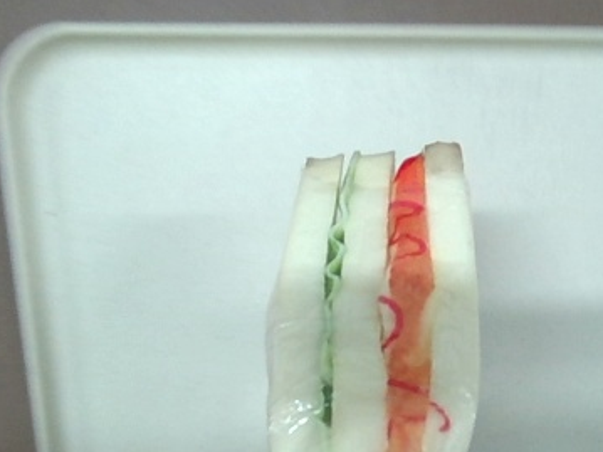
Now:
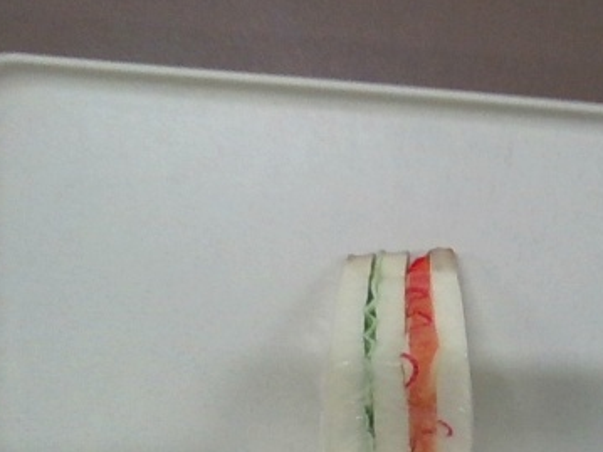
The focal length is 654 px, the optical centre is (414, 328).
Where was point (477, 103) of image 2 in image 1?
[506, 38]
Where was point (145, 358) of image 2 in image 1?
[212, 306]
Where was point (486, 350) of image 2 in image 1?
[527, 275]
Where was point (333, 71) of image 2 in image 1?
[366, 17]
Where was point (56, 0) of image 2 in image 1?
out of view
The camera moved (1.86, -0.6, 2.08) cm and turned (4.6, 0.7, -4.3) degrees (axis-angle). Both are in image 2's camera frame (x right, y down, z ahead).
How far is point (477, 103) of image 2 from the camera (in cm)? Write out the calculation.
In image 1: (506, 38)
Lens distortion: small
Corrected for the turn = (506, 38) rotated by (-4.6, -0.7, 4.3) degrees = (514, 106)
Shift in x = 514 - 477 = 37 px
Pixels from centre = 514 - 414 = 100 px
Depth = (focal length * move right - pixels from centre * move ahead) / shift = (654 * 1.86 - 100 * 2.08) / 37 = (1216.44 - 208) / 37 = 1008.44 / 37 = 27.3 cm
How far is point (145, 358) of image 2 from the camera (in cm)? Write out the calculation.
In image 1: (212, 306)
Lens distortion: small
Corrected for the turn = (212, 306) rotated by (-4.6, -0.7, 4.3) degrees = (204, 343)
Shift in x = 204 - 145 = 59 px
Pixels from centre = 204 - 414 = -210 px
Depth = (focal length * move right - pixels from centre * move ahead) / shift = (654 * 1.86 - (-210) * 2.08) / 59 = (1216.44 - (-436.8)) / 59 = 1653.24 / 59 = 28.0 cm
